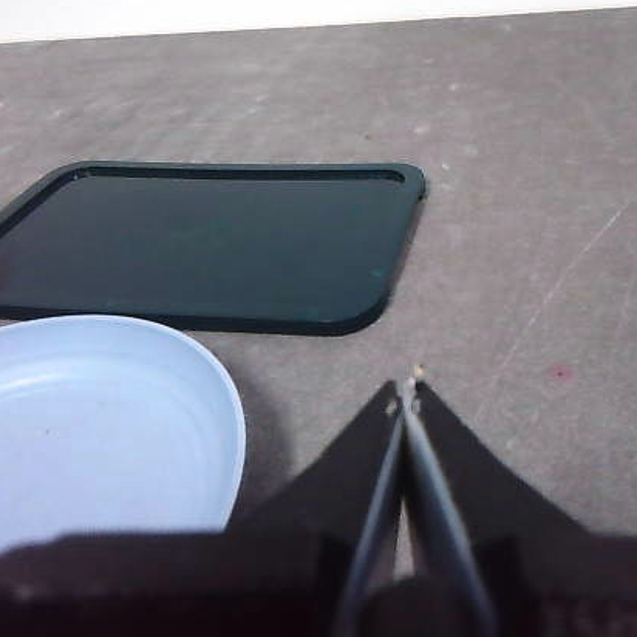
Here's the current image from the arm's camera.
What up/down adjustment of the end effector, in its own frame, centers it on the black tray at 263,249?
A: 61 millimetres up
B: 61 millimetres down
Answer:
B
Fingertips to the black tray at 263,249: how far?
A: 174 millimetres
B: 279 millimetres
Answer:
B
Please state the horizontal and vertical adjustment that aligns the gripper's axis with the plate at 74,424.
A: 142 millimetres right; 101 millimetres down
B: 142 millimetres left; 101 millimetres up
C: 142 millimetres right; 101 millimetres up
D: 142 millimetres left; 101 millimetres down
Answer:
D
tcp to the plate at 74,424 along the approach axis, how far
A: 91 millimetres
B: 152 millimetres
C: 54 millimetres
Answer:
B
